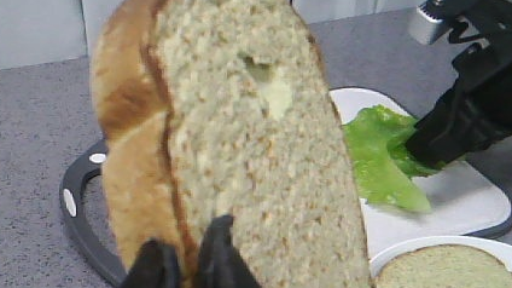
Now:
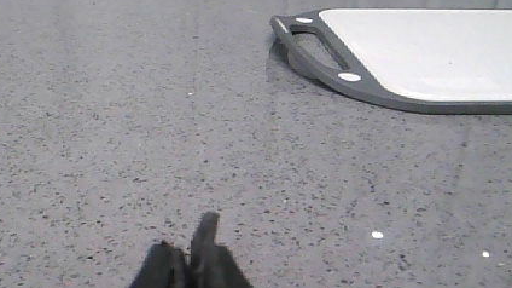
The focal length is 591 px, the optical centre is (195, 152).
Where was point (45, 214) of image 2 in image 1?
out of view
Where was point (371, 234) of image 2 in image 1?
out of view
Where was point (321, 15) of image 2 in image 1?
hidden
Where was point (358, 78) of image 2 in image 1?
hidden
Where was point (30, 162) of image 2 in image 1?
out of view
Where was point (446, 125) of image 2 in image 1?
out of view
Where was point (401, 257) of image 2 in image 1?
out of view
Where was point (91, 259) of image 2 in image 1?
out of view
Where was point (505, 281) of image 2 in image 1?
out of view
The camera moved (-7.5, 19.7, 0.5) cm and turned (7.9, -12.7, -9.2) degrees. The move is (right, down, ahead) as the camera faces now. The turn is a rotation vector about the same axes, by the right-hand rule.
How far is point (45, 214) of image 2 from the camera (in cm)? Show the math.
In image 1: out of view, so can't triangulate
Estimated depth ≈ 26.6 cm
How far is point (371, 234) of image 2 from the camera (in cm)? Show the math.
In image 1: out of view, so can't triangulate
Estimated depth ≈ 25.9 cm
